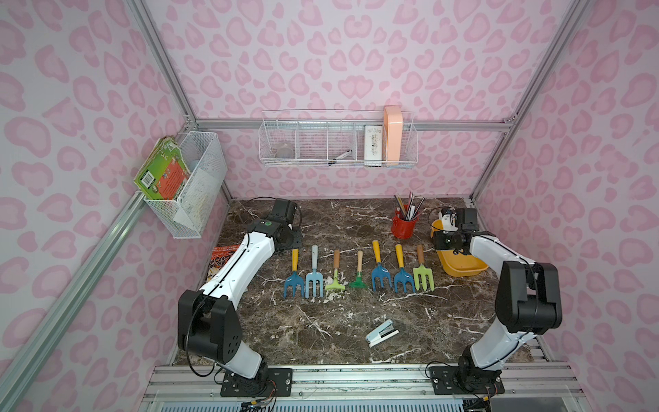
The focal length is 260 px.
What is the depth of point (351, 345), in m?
0.818
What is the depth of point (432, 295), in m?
0.925
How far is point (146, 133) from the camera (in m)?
0.759
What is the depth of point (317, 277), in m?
0.971
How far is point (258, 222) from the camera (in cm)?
61.7
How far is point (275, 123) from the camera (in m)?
0.942
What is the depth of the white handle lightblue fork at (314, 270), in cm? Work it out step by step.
Edges: (314, 244), (314, 296)
Real size ≈ 20.7 cm
Apparent size = 296 − 244 = 52 px
Depth = focal length × real size ÷ apparent size = 260 × 20.7 ÷ 52 = 103.5 cm
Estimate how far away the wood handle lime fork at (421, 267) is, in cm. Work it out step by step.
Edges: (417, 245), (425, 289)
Real size ≈ 17.6 cm
Apparent size = √((425 − 417)² + (289 − 245)²) = 45 px
Depth = focal length × real size ÷ apparent size = 260 × 17.6 ÷ 45 = 101.7 cm
